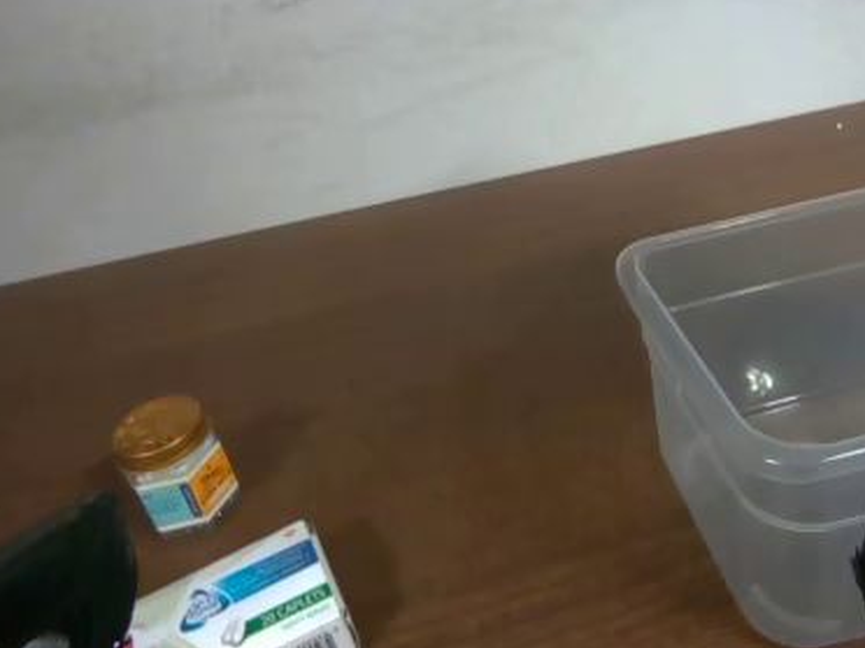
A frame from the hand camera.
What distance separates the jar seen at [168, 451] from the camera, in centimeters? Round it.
approximately 31 centimeters

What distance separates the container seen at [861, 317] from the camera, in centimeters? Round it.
approximately 33 centimeters

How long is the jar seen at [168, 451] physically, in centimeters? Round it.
approximately 6 centimeters

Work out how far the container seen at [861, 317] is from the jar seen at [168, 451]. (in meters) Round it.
approximately 0.30 meters

